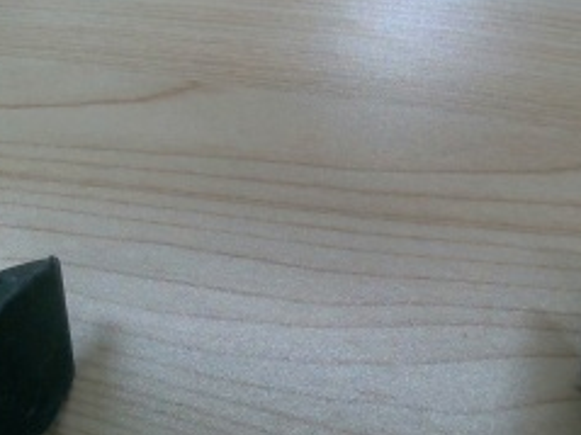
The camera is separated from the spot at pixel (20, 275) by 7.4 centimeters.
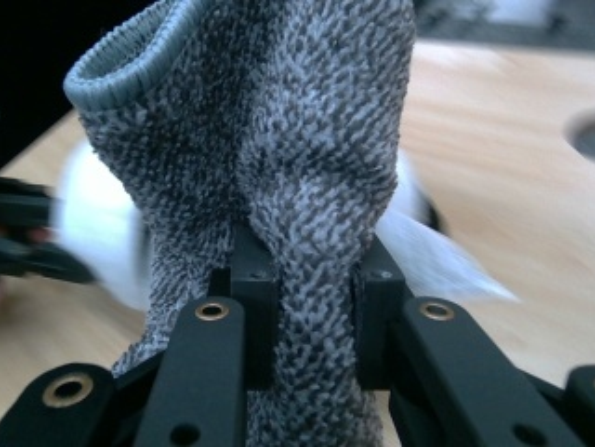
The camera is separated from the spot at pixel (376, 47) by 7.8 centimeters.
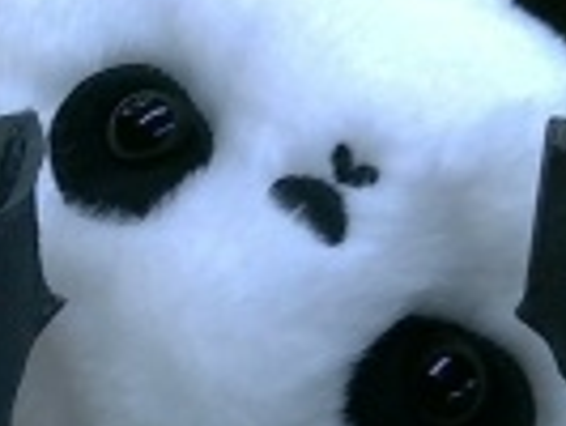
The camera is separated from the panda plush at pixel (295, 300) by 12.7 centimeters.
